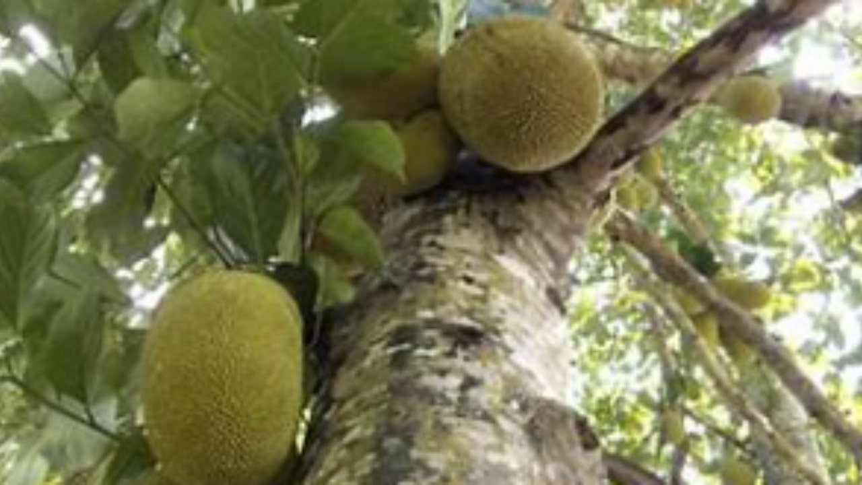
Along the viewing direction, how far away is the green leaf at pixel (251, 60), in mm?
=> I'd estimate 2742 millimeters.
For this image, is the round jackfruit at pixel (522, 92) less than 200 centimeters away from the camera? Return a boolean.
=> False
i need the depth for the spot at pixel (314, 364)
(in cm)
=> Around 280.7 centimeters.
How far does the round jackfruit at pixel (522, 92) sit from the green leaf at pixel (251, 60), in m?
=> My estimate is 0.415 meters.
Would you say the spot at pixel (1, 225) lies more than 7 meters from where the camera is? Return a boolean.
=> False
